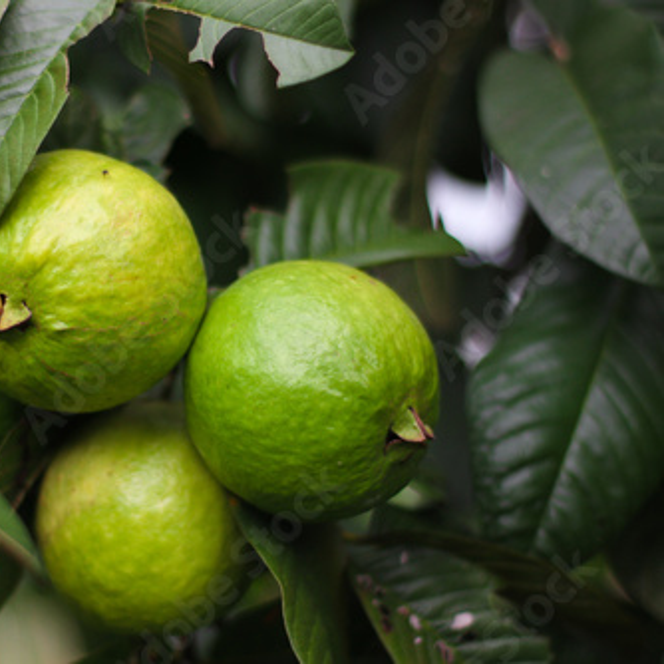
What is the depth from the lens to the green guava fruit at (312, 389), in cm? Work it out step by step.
Opposite edges: (312, 260), (312, 520)
Real span parallel to the image plane ~ 6.3 cm
Apparent span = 520 - 260 = 260 px
Focal length ~ 1790 px
Distance from the camera = focal length * real span / apparent span = 1790 * 6.3 / 260 = 43.4 cm
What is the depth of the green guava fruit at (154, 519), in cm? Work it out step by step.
Opposite edges: (141, 403), (141, 635)
Real span parallel to the image plane ~ 5.9 cm
Apparent span = 635 - 403 = 232 px
Distance from the camera = focal length * real span / apparent span = 1790 * 5.9 / 232 = 45.5 cm
